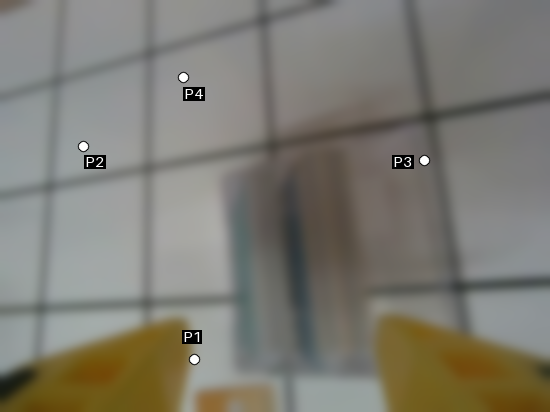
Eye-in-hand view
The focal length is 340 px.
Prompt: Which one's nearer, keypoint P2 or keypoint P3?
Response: keypoint P3

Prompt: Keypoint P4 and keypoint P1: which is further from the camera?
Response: keypoint P4

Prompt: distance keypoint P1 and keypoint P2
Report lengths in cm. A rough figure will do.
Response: 20

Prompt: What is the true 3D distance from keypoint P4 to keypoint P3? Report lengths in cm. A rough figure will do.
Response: 19

